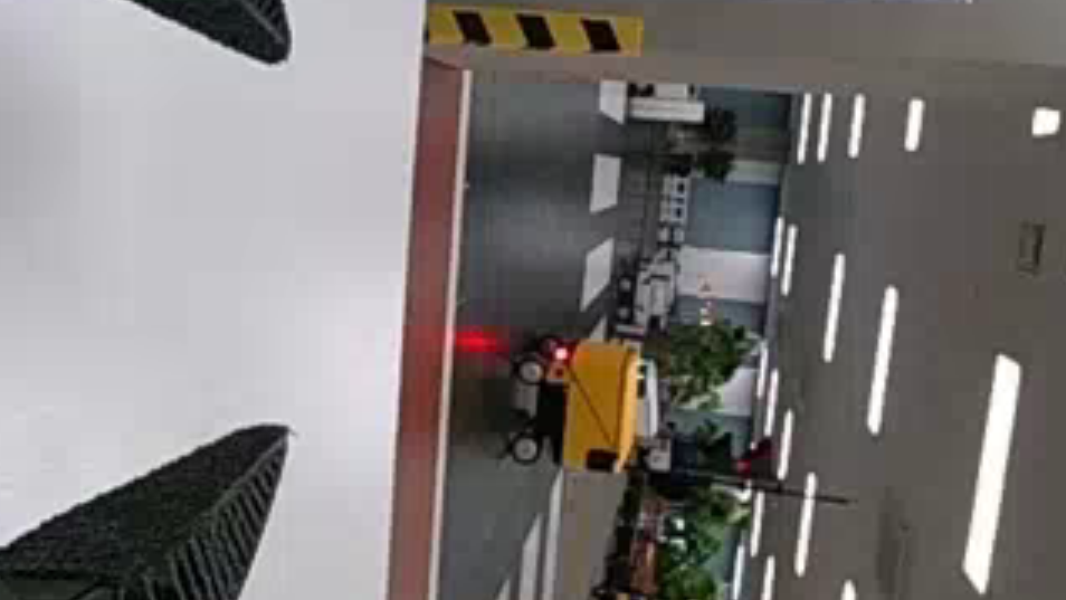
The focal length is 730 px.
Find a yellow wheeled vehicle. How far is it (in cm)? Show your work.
Location: (584, 373)
Edges: (572, 466), (578, 342)
Span in the image = sqrt((578 - 572)**2 + (466 - 342)**2) = 124 px
Real span ~ 74.2 cm
Distance = focal length * real span / span in the image = 730 * 74.2 / 124 = 436.8 cm
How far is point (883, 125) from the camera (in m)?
7.131
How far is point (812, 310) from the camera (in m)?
9.747
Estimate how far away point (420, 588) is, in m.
3.277
